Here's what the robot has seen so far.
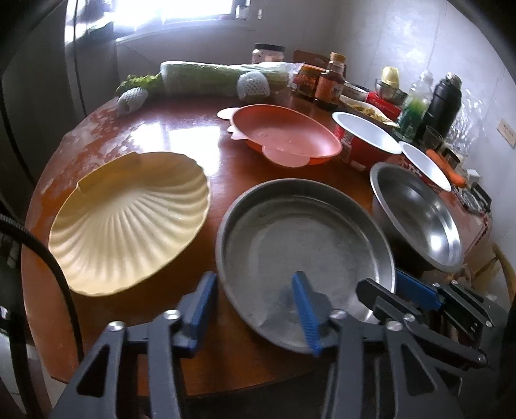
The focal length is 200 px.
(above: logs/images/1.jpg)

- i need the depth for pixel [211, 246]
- Approximately 148 millimetres.
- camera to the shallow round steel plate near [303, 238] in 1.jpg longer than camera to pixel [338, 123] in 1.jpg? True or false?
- False.
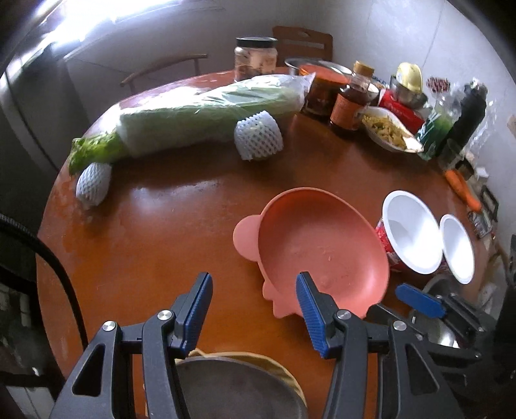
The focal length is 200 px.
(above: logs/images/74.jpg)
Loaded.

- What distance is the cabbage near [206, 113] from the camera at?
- Approximately 224 millimetres.
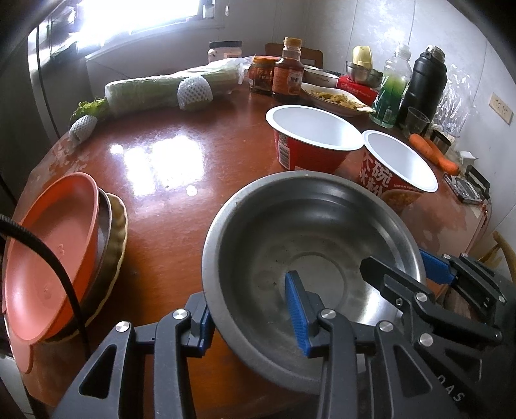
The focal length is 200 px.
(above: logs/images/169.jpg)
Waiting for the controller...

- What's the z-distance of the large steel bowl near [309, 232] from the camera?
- Approximately 154 millimetres.
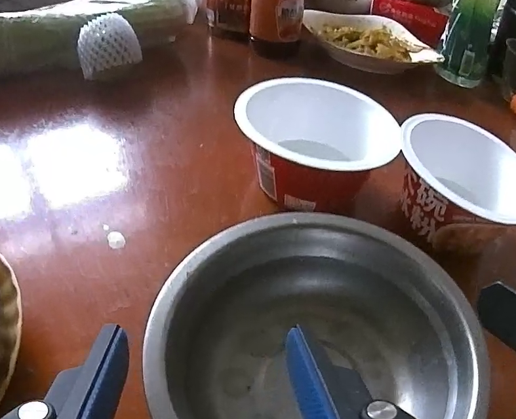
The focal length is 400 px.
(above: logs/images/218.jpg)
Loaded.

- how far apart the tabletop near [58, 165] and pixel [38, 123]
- Approximately 76 millimetres.
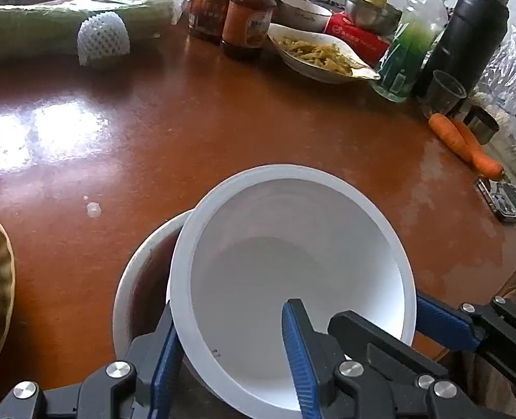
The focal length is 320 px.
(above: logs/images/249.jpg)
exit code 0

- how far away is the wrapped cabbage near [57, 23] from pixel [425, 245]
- Approximately 472 millimetres.
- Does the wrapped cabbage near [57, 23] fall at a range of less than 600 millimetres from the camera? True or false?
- True.
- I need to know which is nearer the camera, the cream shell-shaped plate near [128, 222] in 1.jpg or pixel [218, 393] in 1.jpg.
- Pixel [218, 393] in 1.jpg.
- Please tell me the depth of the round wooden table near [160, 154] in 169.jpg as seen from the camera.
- Approximately 222 millimetres.
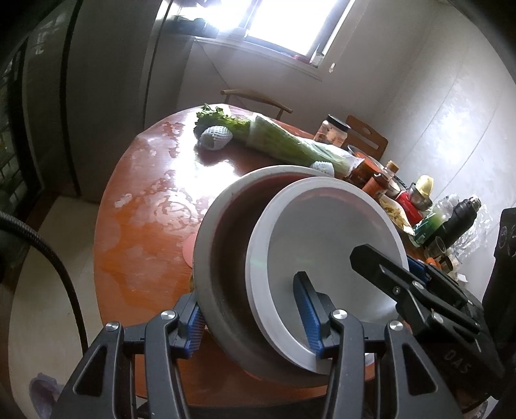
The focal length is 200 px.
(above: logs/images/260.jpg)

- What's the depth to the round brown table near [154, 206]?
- Approximately 257 millimetres.
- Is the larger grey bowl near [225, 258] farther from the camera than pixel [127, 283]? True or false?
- False.
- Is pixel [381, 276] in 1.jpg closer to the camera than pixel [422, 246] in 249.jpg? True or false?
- True.
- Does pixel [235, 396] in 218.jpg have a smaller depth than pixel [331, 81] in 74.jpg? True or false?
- True.
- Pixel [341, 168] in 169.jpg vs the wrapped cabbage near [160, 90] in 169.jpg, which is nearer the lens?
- Pixel [341, 168] in 169.jpg.
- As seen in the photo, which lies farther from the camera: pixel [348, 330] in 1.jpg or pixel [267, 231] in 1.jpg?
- Pixel [267, 231] in 1.jpg.
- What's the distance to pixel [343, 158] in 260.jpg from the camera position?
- Approximately 460 millimetres.
